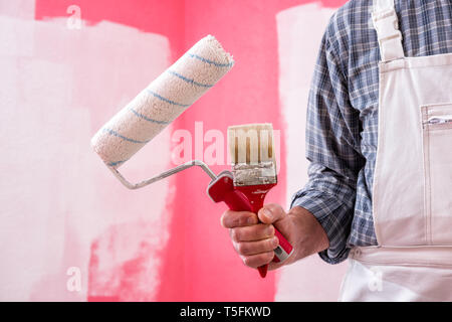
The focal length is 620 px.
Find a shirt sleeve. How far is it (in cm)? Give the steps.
Pixel: (330, 154)
Edges: (326, 31), (332, 263)
Apparent size = √((332 - 326)² + (263 - 31)²) = 232 px
True size ≈ 41.0 cm
Distance = focal length · true size / apparent size = 620 · 41.0 / 232 = 109.6 cm
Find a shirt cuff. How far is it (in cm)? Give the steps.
Pixel: (327, 221)
Edges: (311, 190), (346, 259)
Apparent size = √((346 - 311)² + (259 - 190)²) = 77 px
True size ≈ 13.2 cm
Distance = focal length · true size / apparent size = 620 · 13.2 / 77 = 106.3 cm
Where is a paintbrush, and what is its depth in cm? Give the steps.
Pixel: (250, 176)
Edges: (244, 126), (264, 275)
Apparent size = √((264 - 244)² + (275 - 126)²) = 150 px
True size ≈ 20.9 cm
Distance = focal length · true size / apparent size = 620 · 20.9 / 150 = 86.4 cm
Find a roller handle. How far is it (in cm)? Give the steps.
Pixel: (247, 204)
Edges: (220, 173), (287, 257)
Apparent size = √((287 - 220)² + (257 - 173)²) = 107 px
True size ≈ 15.1 cm
Distance = focal length · true size / apparent size = 620 · 15.1 / 107 = 87.5 cm
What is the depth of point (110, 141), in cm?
86.9
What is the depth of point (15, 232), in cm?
133.2
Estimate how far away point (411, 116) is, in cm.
97.5
